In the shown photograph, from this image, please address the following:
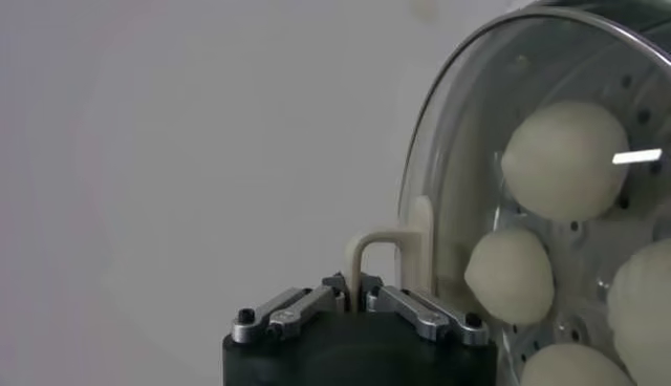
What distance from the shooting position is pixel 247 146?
0.542 meters

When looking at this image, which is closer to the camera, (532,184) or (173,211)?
(532,184)

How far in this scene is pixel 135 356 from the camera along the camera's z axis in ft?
1.723

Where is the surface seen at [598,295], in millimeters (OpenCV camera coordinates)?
(162, 62, 212)

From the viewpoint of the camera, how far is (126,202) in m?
0.529

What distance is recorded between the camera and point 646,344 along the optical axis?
0.141m

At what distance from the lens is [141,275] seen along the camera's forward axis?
0.529m

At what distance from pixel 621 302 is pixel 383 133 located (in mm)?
423

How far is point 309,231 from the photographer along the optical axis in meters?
0.542

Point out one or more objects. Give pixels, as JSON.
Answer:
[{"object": "cover", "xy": [461, 178]}]

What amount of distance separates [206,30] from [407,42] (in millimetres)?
312

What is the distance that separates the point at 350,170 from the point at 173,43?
13.24 inches

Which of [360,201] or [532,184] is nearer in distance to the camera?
[532,184]

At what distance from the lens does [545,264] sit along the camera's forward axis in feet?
0.775

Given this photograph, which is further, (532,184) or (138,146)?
(138,146)

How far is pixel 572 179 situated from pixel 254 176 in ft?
1.431

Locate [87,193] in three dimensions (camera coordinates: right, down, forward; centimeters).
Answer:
(-38.4, -0.2, 52.5)

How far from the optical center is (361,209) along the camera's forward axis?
1.791 feet
